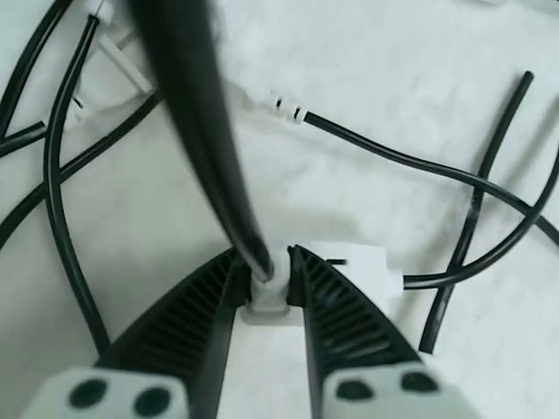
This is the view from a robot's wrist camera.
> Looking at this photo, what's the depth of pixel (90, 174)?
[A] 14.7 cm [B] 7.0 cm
A
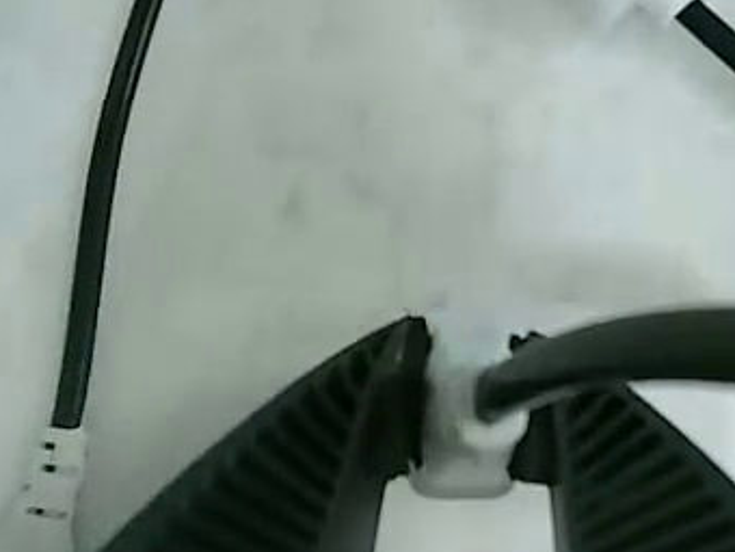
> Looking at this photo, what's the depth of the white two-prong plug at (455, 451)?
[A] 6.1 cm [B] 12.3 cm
B
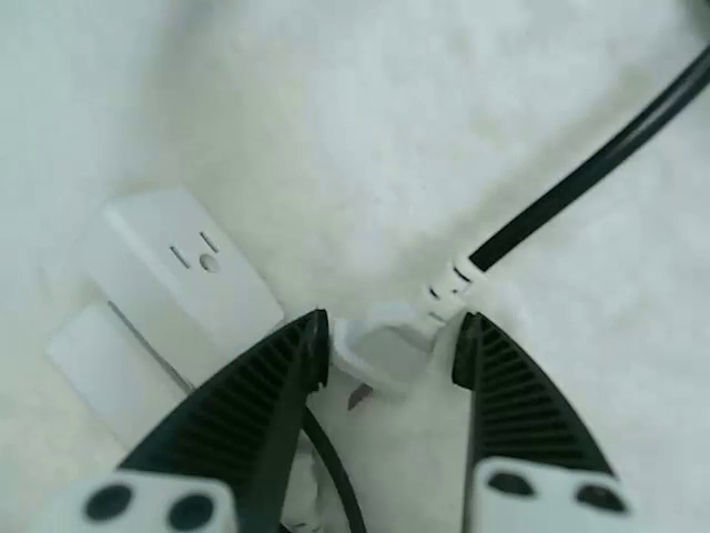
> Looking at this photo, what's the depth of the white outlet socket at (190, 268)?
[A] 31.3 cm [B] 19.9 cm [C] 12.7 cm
C
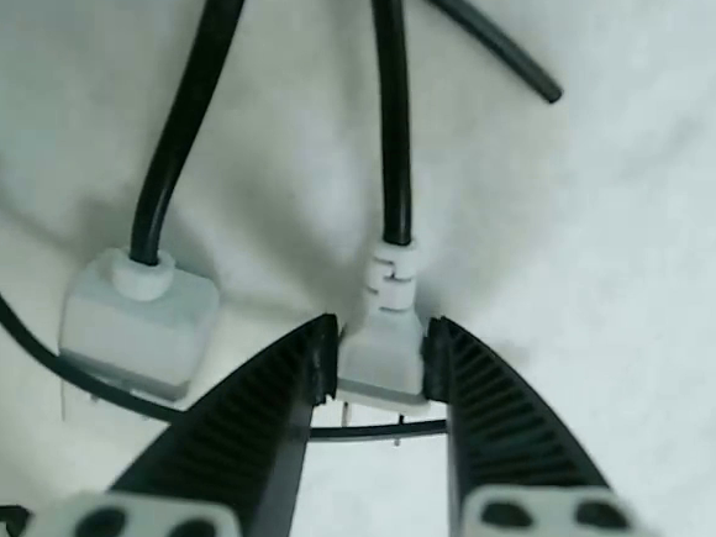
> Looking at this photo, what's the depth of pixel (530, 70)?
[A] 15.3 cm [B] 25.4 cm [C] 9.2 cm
C
